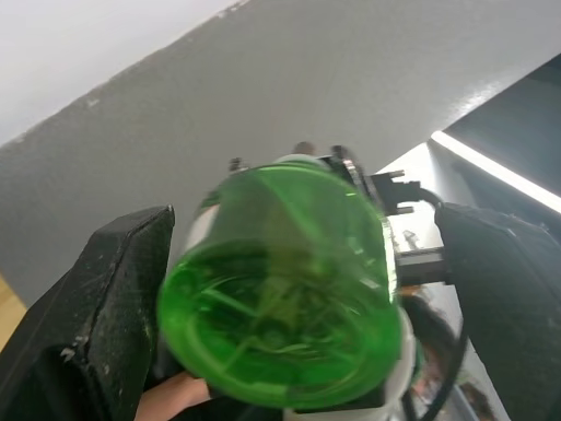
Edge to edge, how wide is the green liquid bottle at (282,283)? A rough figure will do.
41 mm.
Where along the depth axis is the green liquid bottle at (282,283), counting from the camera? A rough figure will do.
72 mm.
